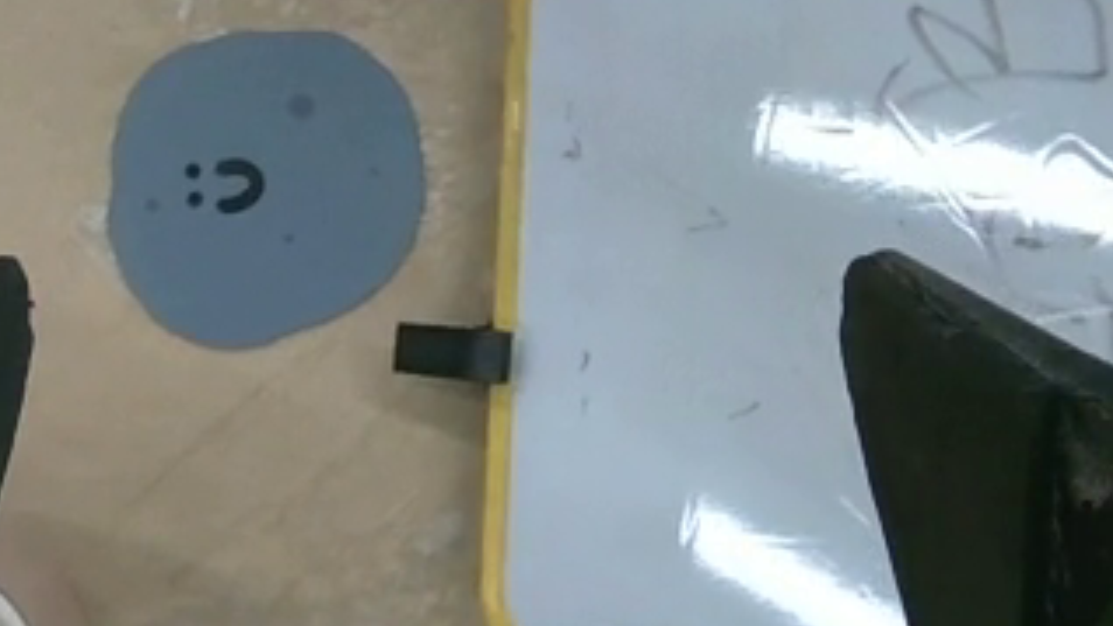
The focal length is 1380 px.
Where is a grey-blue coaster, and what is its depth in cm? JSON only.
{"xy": [267, 176], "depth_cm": 37.0}
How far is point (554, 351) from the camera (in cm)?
34.5
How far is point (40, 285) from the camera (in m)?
0.356
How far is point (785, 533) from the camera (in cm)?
31.7
